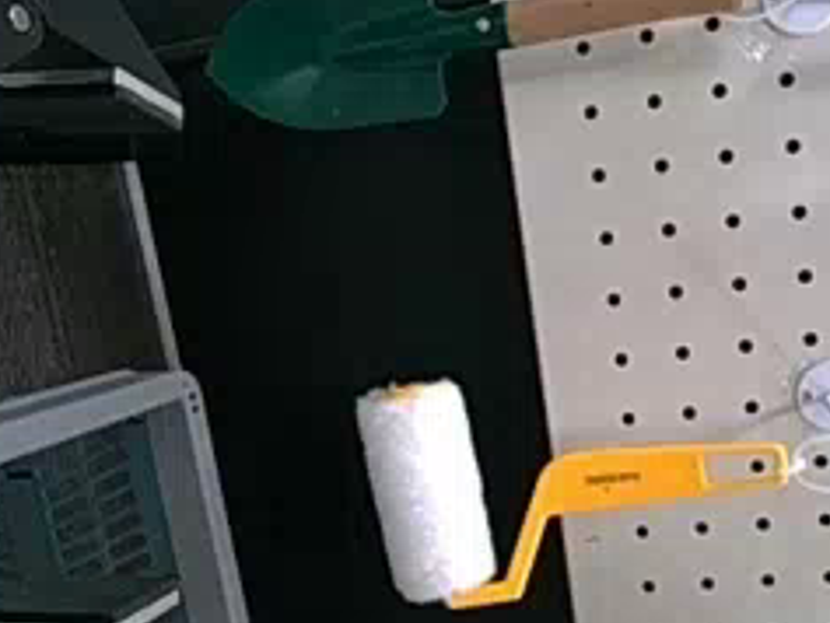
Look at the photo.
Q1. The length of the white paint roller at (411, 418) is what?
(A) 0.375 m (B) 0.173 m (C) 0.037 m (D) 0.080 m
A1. D

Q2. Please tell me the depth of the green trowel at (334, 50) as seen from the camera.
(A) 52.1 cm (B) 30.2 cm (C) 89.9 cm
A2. B

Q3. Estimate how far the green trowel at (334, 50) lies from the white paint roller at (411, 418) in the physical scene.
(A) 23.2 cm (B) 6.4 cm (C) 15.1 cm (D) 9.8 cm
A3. C

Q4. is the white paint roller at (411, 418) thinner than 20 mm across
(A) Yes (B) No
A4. B

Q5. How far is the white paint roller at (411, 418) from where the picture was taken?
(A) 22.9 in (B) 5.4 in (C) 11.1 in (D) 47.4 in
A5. C

